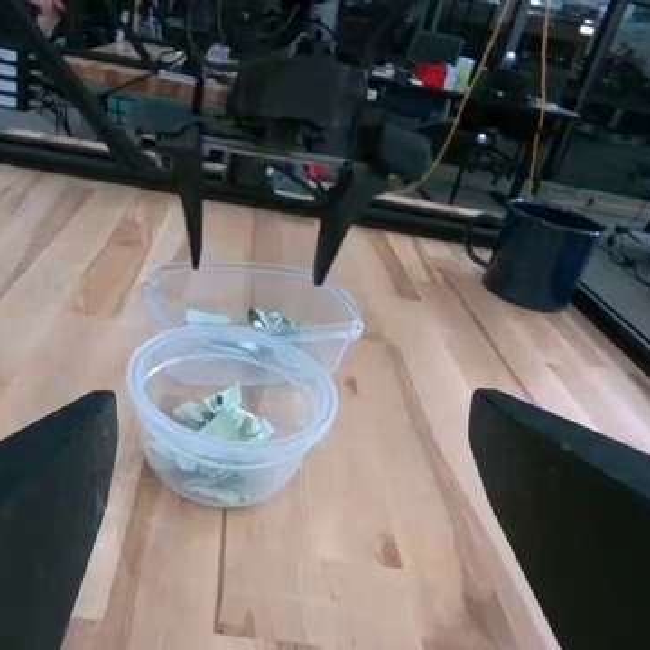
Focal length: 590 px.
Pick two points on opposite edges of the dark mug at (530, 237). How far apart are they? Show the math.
Real span ≈ 11.2 cm
Endpoints: (501, 297), (547, 205)
Span in the image = √((547 - 501)² + (297 - 205)²) = 103 px
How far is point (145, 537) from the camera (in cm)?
26.9
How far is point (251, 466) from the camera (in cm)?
27.4
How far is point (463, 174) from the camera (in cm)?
347.3
